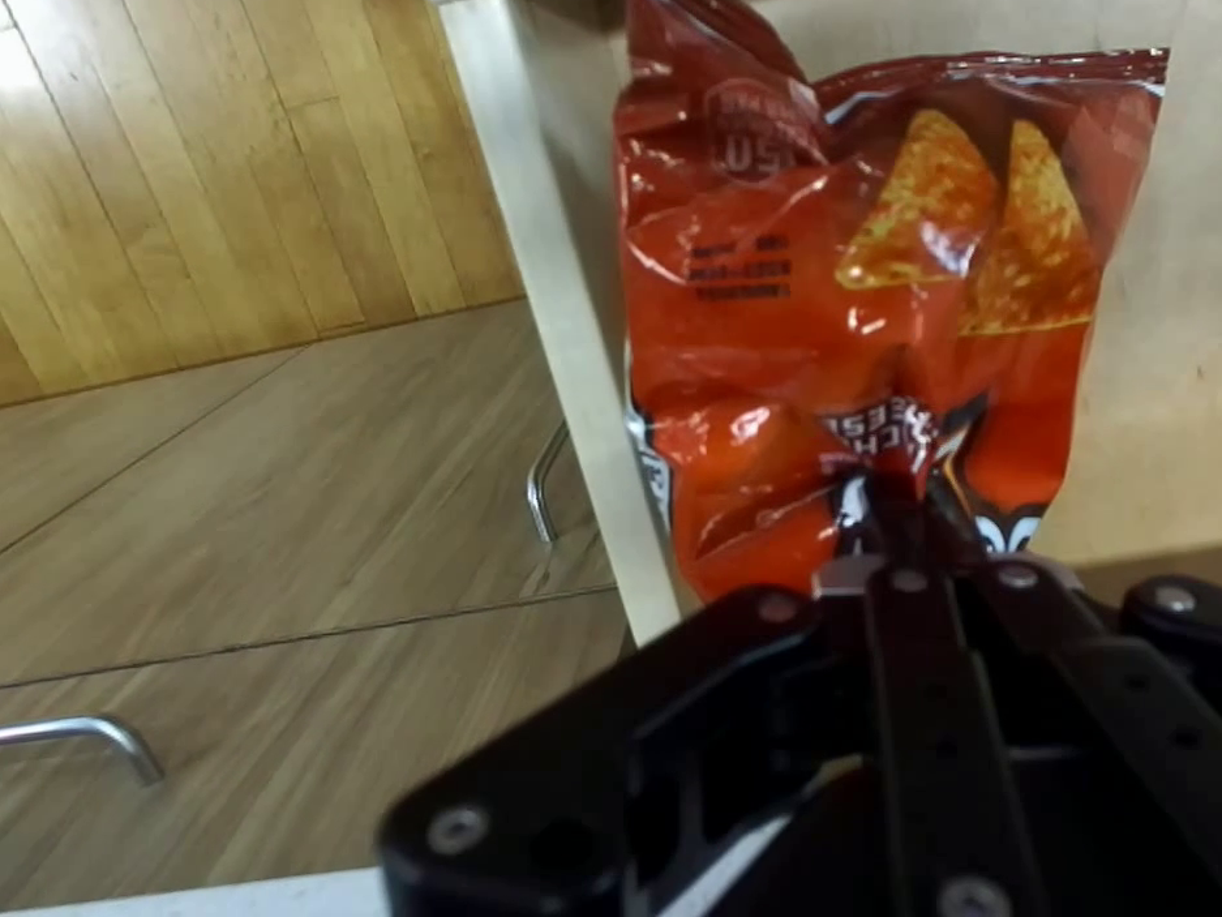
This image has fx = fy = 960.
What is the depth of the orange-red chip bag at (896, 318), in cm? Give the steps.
True size ≈ 7.5 cm
Edge pixels: (623, 276), (1083, 348)
Apparent size = √((1083 − 623)² + (348 − 276)²) = 466 px
Distance = focal length × true size ÷ apparent size = 960 × 7.5 ÷ 466 = 15.5 cm
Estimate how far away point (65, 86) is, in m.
0.96
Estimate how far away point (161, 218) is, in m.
1.01
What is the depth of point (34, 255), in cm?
103.7
